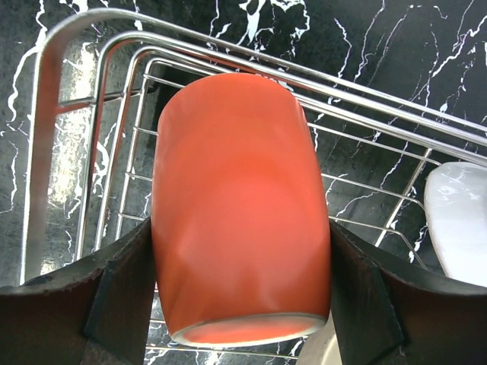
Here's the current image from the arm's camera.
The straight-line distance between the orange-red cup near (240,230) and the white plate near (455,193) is 14 cm.
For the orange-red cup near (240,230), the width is 7 cm.
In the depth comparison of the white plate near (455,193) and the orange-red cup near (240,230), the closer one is the orange-red cup.
